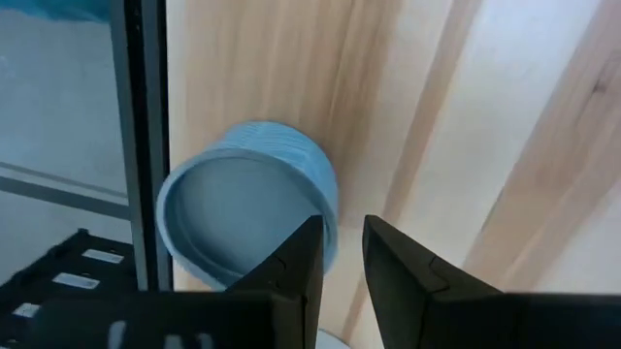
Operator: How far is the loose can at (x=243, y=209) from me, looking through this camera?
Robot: 12.1 cm.
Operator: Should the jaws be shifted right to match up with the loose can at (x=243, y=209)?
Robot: No.
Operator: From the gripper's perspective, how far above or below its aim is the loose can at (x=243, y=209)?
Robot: Up: 0.1 cm.
